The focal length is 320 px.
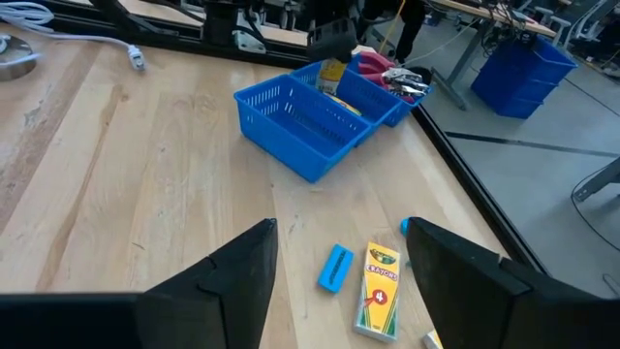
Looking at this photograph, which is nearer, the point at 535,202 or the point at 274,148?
the point at 274,148

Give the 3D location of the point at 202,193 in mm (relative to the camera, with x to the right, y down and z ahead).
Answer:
(-119, 19, 340)

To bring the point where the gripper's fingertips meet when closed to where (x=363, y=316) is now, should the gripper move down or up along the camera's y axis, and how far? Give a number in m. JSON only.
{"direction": "down", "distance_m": 0.108}

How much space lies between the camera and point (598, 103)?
4049 millimetres

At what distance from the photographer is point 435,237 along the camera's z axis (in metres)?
0.086

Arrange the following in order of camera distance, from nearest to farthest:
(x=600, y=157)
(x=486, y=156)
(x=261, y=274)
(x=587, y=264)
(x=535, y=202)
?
(x=261, y=274) < (x=587, y=264) < (x=535, y=202) < (x=486, y=156) < (x=600, y=157)

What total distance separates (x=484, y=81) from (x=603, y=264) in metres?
1.921

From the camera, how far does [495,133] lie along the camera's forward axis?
2673 millimetres

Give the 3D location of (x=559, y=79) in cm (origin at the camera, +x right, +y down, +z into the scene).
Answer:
(222.4, -85.8, 276.5)

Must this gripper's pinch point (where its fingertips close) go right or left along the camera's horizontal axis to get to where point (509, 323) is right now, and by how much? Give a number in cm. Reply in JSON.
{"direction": "right", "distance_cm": 2.7}

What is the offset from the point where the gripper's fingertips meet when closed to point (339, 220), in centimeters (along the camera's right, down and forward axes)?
(2.2, 3.4, 25.8)

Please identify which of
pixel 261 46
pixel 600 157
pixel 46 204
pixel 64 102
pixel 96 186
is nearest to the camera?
pixel 46 204

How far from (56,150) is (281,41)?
44.7 centimetres

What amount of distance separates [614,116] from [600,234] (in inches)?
111.64

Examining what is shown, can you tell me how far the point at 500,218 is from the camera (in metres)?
0.425

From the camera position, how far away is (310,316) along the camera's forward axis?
0.278m

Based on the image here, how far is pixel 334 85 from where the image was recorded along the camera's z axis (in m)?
0.472

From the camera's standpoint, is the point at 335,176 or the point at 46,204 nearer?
the point at 46,204

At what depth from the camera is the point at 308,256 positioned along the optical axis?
1.056 feet

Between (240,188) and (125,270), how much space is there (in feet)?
0.462

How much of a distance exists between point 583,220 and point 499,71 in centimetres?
154.3

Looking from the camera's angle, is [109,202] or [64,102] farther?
[64,102]

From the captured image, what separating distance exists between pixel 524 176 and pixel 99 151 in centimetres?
265.3

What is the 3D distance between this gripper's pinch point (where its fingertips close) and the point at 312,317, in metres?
0.201

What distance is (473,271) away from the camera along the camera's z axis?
0.069 meters

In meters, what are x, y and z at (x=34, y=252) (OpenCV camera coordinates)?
(-0.227, 0.063, 0.252)

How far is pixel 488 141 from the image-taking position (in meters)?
2.540
